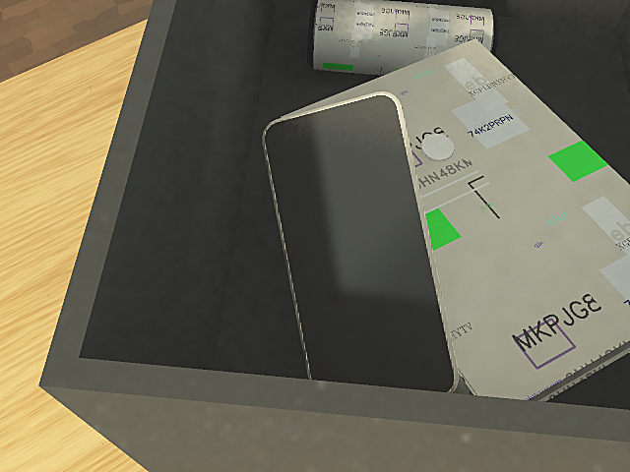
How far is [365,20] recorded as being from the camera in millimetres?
455

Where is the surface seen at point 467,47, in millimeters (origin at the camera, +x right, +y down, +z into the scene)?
(100, -124, 426)

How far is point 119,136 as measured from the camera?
0.203 metres

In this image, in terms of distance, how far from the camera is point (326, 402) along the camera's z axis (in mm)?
165

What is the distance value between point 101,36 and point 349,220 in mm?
1313

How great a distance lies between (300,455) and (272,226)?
234mm

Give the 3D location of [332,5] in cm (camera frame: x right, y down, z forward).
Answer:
(1.2, -16.4, 45.9)

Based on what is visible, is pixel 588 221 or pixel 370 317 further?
pixel 588 221

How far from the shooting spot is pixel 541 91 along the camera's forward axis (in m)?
0.501

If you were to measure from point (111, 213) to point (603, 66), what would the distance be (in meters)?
0.454

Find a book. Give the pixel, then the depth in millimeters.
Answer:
(515,227), 344 millimeters

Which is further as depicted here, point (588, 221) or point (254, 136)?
point (254, 136)

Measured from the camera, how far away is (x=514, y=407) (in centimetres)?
16.5

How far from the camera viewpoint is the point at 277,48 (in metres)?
0.516

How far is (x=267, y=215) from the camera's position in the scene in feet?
1.449

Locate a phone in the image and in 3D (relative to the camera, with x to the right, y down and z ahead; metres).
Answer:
[359,247], at (0.021, 0.005, 0.307)

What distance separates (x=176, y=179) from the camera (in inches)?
10.12

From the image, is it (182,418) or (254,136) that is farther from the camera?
(254,136)

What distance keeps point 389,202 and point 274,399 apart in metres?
0.157
